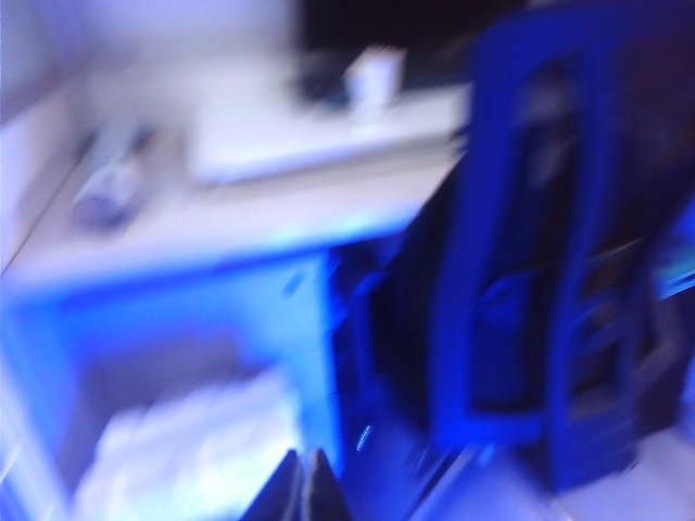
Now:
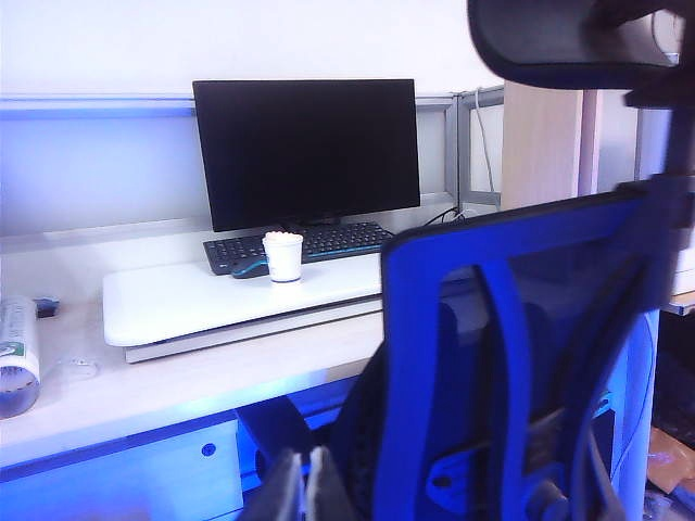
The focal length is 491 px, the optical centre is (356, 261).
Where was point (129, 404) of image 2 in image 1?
[218, 231]
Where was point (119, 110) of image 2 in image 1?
out of view
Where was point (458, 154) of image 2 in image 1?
out of view
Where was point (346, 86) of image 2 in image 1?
out of view
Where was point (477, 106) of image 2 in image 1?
out of view
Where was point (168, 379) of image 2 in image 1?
[255, 212]
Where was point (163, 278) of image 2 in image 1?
[247, 115]
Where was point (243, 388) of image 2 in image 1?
[328, 225]
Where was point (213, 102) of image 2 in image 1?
out of view
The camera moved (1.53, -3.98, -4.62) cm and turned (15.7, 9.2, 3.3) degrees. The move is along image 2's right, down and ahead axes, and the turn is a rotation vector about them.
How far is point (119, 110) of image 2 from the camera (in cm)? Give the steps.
Same point in image 1: out of view, so can't triangulate
Depth ≈ 109.7 cm
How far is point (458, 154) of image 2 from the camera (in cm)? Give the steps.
Same point in image 1: out of view, so can't triangulate
Depth ≈ 148.4 cm
